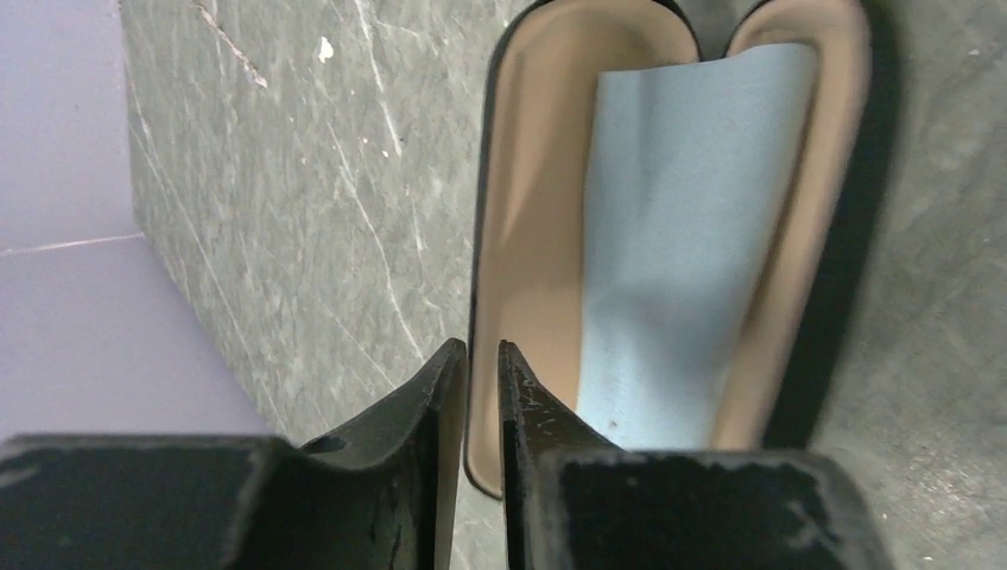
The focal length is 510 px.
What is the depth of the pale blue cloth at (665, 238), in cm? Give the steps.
Physical size ≈ 5.0 cm
Edge pixels: (584, 228), (768, 252)
Size in pixels = √((768 - 584)² + (252 - 228)²) = 186 px
Distance = focal length · physical size / size in pixels = 510 · 5.0 / 186 = 13.7 cm
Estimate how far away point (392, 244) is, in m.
0.252
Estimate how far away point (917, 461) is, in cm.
13.1
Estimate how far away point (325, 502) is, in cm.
4.3
